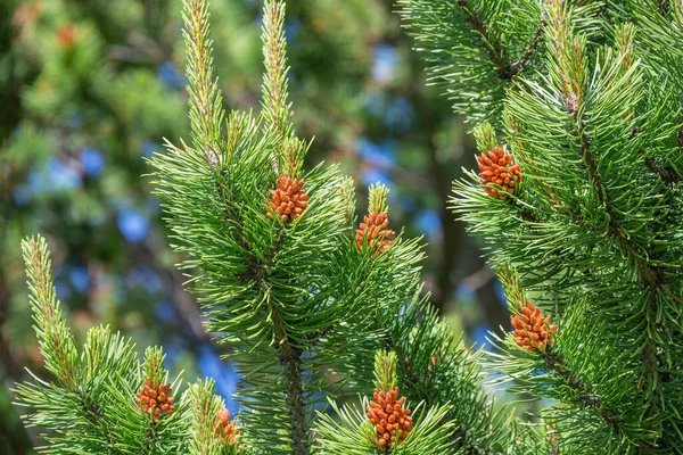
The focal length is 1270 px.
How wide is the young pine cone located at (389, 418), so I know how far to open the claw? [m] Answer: ~0.027 m
